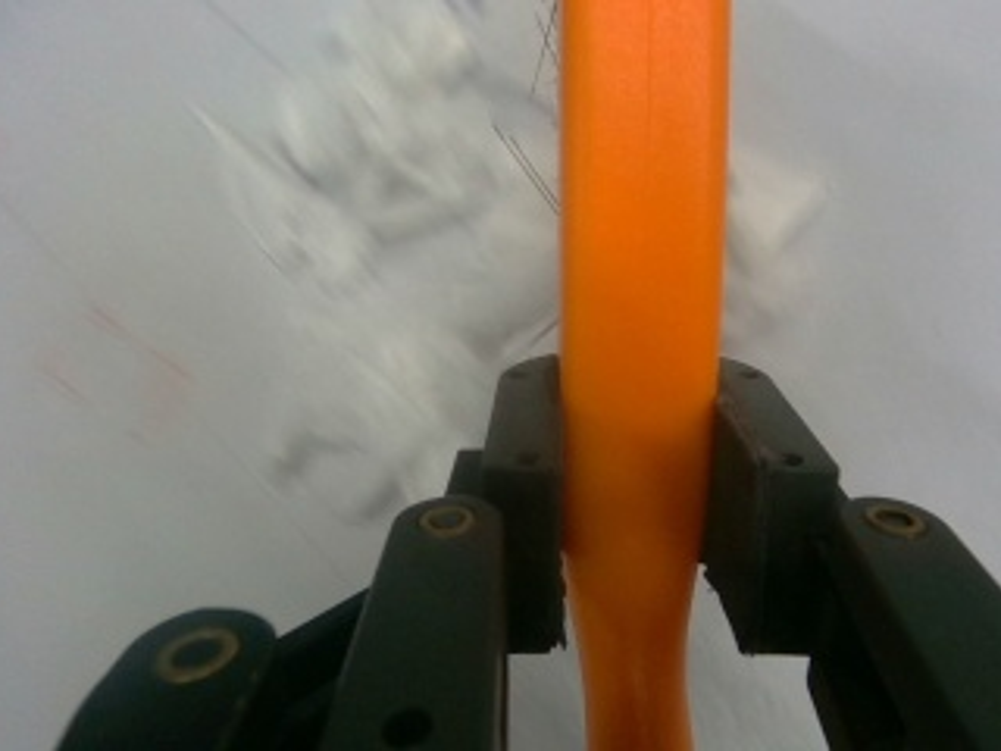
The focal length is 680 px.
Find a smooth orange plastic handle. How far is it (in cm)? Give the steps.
Position in the image: (645, 48)
Endpoints: (564, 375), (714, 375)
Apparent size = 714 - 564 = 150 px
Actual size ≈ 2.0 cm
Distance from the camera = focal length * actual size / apparent size = 680 * 2.0 / 150 = 9.1 cm
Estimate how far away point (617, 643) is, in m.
0.097
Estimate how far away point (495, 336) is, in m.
0.186
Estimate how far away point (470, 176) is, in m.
0.197
